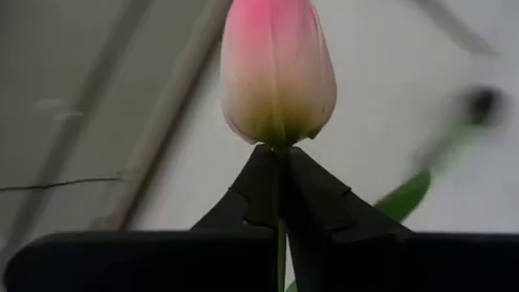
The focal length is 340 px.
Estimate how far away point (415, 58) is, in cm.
40.0
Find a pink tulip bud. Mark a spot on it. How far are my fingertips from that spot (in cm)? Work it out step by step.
Where the fingertips would meet: at (284, 165), depth ~ 11.0 cm
Pink tulip bud: at (277, 60), depth ~ 9.8 cm
Ahead = object depth - fingertip depth = 9.8 - 11.0 = -1.2 cm
Right of the fingertips ~ -0.3 cm
Down from the fingertips ~ -3.2 cm
Distance = sqrt(ahead**2 + right**2 + down**2) = sqrt((-1.2)**2 + (-0.3)**2 + (-3.2)**2) = 3.4 cm
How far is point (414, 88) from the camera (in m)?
0.391
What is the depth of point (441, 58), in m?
0.390
